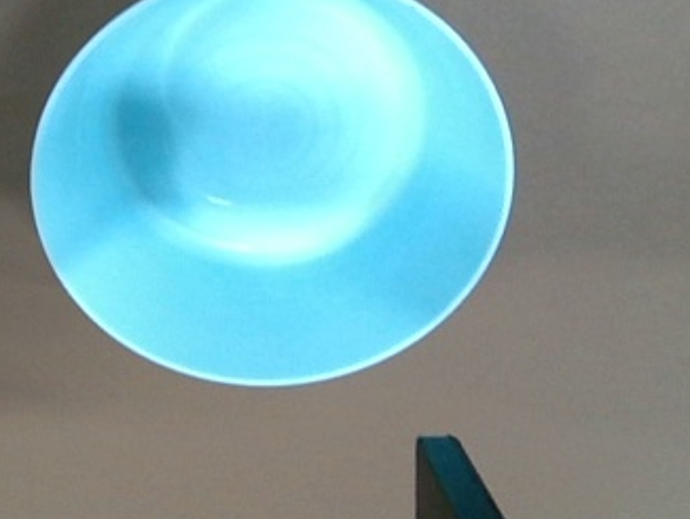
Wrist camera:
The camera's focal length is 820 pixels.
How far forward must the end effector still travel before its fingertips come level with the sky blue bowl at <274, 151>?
About 8.8 cm, forward only.

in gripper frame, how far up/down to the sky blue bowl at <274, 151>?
It's 5.1 cm up in the gripper's frame.

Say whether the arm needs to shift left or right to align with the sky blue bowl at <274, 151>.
Easy: right.

